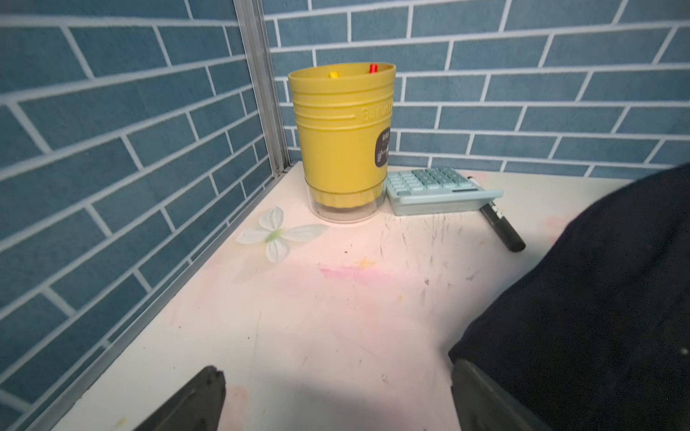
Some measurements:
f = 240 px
[request] If I'm looking through this camera, how far away is the counter at <318, 318>? Reply in plain English.
[reply] Roughly 21.4 cm.
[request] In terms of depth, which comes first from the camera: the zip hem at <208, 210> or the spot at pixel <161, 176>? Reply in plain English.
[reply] I don't see any zip hem in this image.
